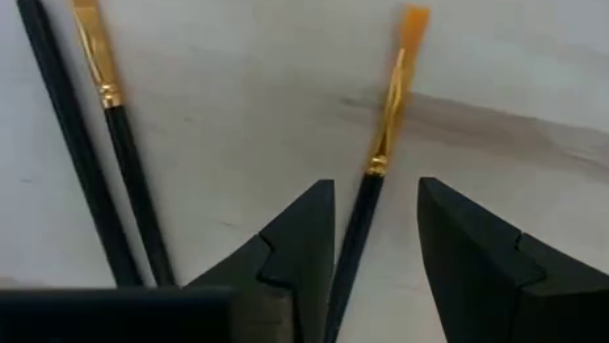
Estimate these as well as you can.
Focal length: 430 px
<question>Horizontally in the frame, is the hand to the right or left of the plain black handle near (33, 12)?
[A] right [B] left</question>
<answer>A</answer>
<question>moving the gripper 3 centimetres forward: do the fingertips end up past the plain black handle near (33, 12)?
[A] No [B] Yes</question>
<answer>B</answer>
